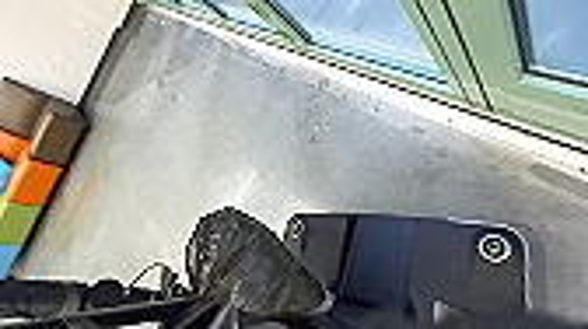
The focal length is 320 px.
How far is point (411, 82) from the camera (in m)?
1.059
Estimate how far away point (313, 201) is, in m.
1.236
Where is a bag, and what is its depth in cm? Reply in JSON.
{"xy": [250, 264], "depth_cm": 64.2}
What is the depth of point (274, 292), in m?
0.644
